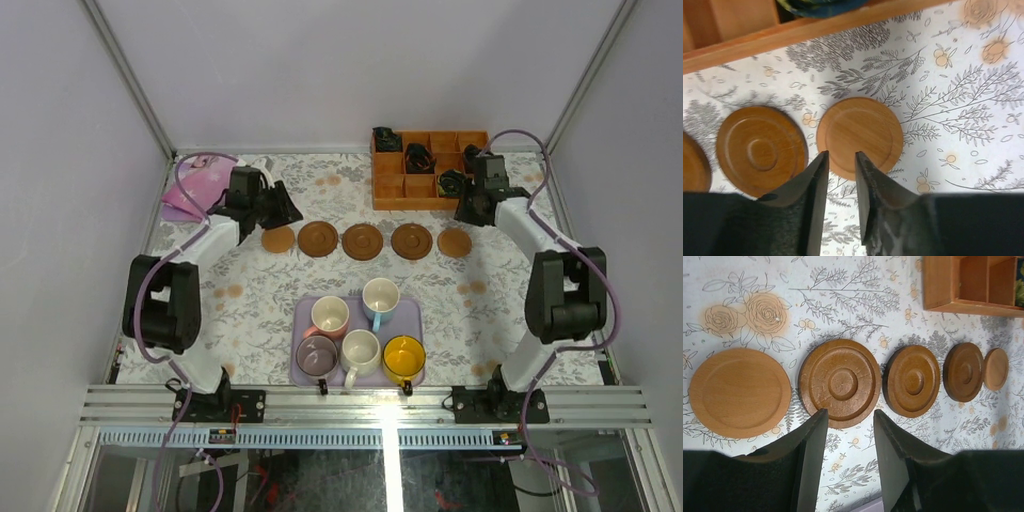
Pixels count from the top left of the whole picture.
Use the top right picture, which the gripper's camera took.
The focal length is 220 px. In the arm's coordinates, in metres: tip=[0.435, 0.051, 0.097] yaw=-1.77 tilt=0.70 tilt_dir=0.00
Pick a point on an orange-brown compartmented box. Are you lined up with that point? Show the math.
Orange-brown compartmented box: pixel (743, 45)
Spot straight below the gripper: (856, 131)
Offset right in the image ~ -0.093 m
Offset up in the image ~ 0.081 m
Image right, in the arm's axes = (cos(yaw), sin(yaw)) = (cos(-1.77), sin(-1.77)) = (-0.198, -0.980)
Image up, in the arm's axes = (-sin(yaw), cos(yaw)) = (0.980, -0.198)
Move = offset right * image right + offset up * image up = -0.093 * (-0.198, -0.980) + 0.081 * (0.980, -0.198) = (0.098, 0.075) m
New position = tip + move = (0.435, 0.051) + (0.098, 0.075) = (0.533, 0.126) m
Length of the move = sqrt(0.098**2 + 0.075**2) = 0.123 m
Lined up (within 0.02 m)? 0.123 >= 0.02, so no
